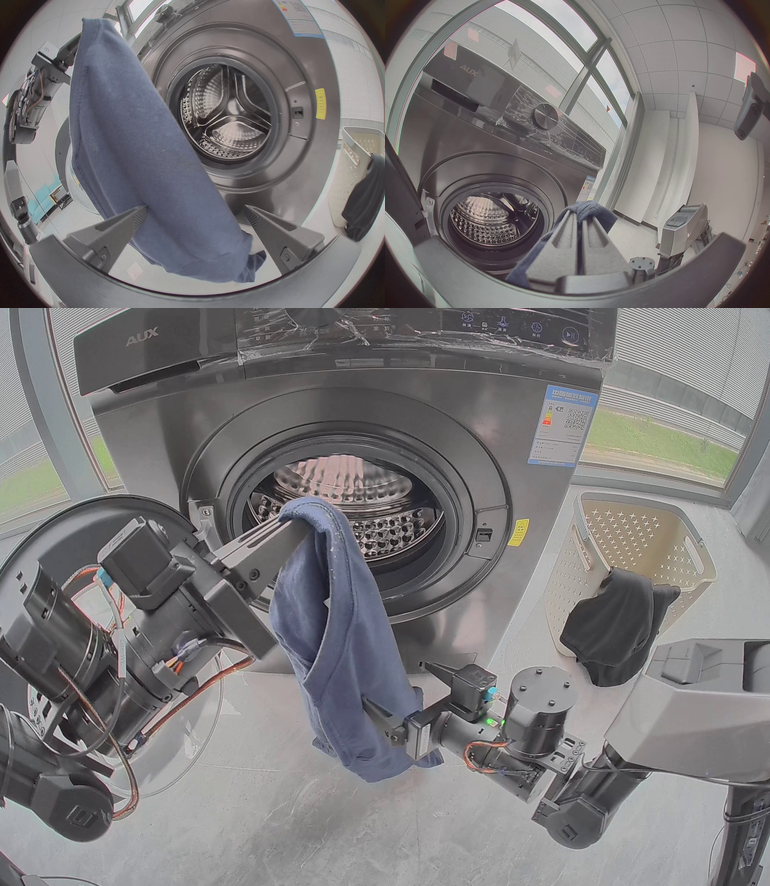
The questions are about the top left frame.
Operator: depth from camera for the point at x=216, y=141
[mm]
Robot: approximately 573 millimeters
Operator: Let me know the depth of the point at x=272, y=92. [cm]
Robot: approximately 14.4 centimeters
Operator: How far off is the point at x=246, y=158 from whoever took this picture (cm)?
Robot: approximately 29.2 centimeters
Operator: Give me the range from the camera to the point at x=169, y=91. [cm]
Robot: approximately 26.3 centimeters
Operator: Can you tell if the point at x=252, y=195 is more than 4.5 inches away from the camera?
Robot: yes
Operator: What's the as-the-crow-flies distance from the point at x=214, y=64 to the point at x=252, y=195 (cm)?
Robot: approximately 36.2 centimeters
